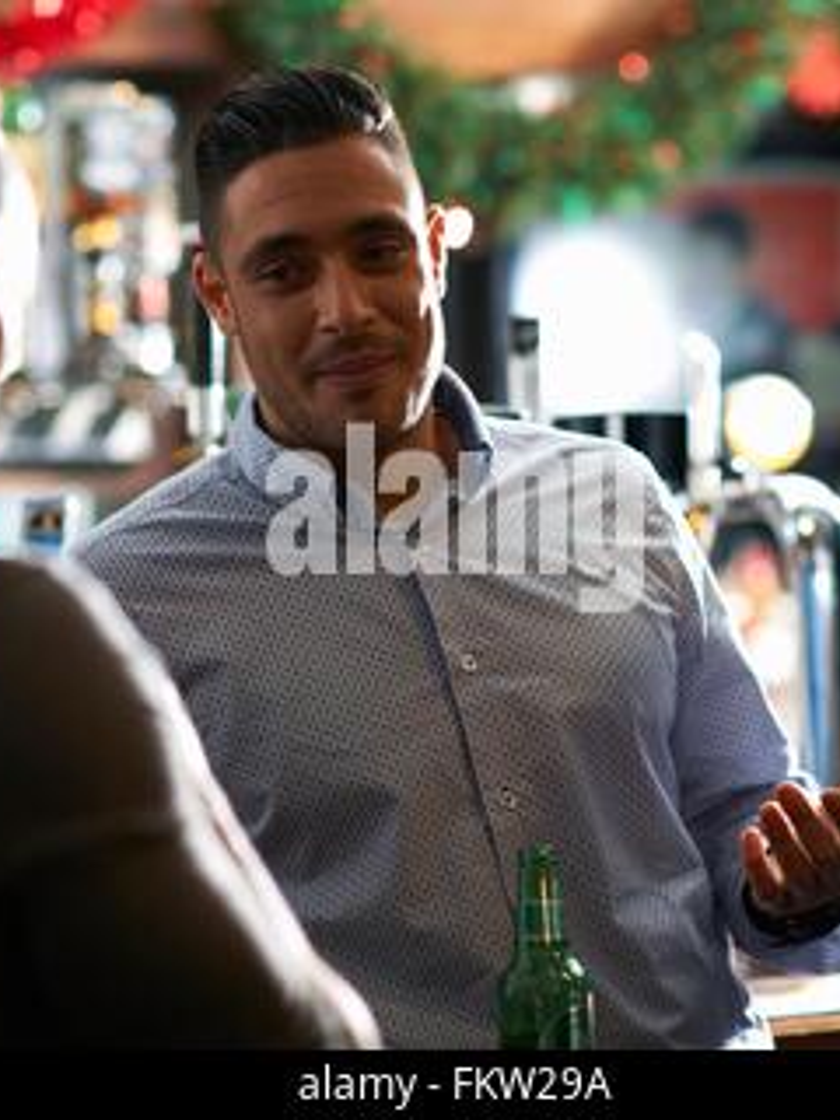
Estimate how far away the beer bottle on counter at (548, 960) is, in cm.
189.3
